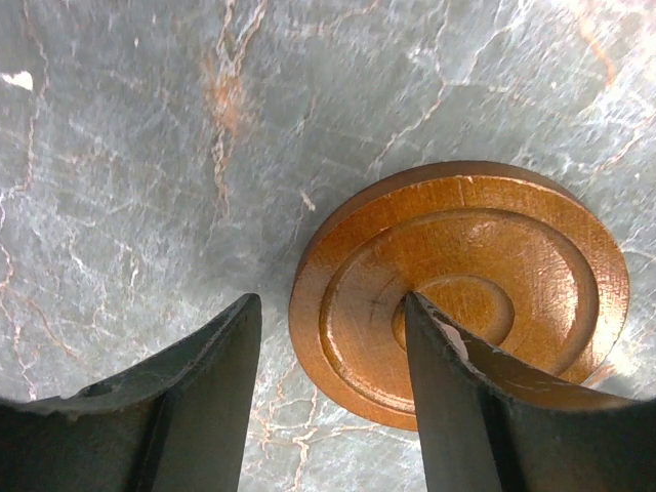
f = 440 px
**Question:** I'm trying to tell which is farther from the camera, the spot at (611,456) or the spot at (383,156).
**Answer:** The spot at (383,156)

**Question:** the depth at the spot at (347,221)?
**Answer:** 5.1 inches

**Question:** Could you check which is nearer to the camera, the spot at (561,181) or the spot at (624,367)?
**Answer:** The spot at (561,181)

